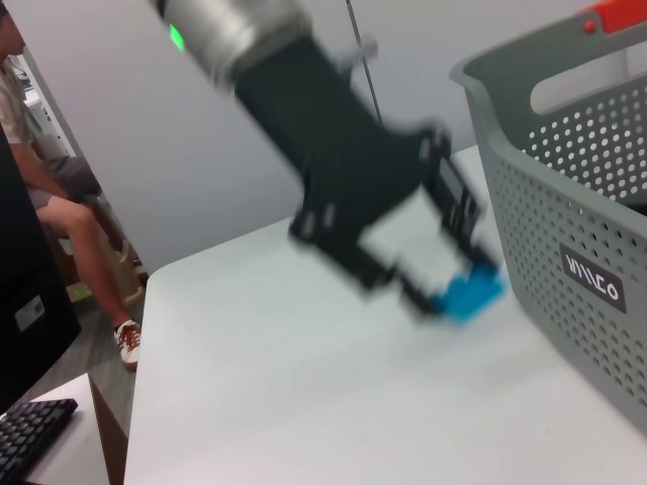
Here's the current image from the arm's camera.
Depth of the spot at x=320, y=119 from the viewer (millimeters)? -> ~331 millimeters
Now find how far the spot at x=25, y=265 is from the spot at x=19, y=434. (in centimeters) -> ~24.2 centimeters
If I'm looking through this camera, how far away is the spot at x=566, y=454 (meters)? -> ~0.361 meters
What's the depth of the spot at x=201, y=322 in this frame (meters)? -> ~0.625 meters
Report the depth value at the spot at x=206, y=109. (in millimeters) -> ~784 millimeters
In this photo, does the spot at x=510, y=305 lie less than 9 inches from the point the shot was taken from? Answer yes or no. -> no
